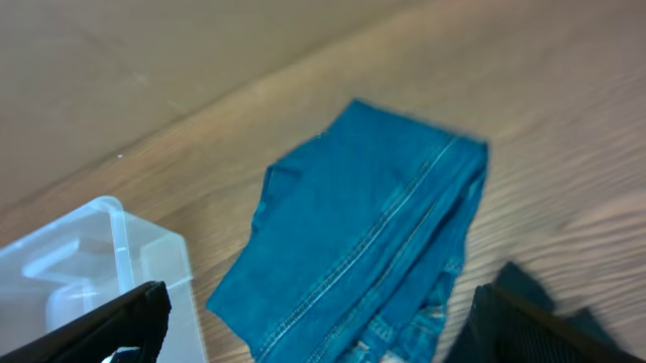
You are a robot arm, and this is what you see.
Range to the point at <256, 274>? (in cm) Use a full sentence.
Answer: From the lens, the point at <256, 274> is about 36.5 centimetres away.
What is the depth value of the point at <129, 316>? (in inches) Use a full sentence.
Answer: The point at <129, 316> appears at a camera distance of 3.0 inches.
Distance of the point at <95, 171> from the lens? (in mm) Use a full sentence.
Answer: The distance from the camera to the point at <95, 171> is 574 millimetres.
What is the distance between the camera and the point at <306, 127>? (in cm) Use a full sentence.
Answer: The point at <306, 127> has a depth from the camera of 48.0 centimetres.
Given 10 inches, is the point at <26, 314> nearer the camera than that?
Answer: no
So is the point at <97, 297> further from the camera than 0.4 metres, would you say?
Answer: yes
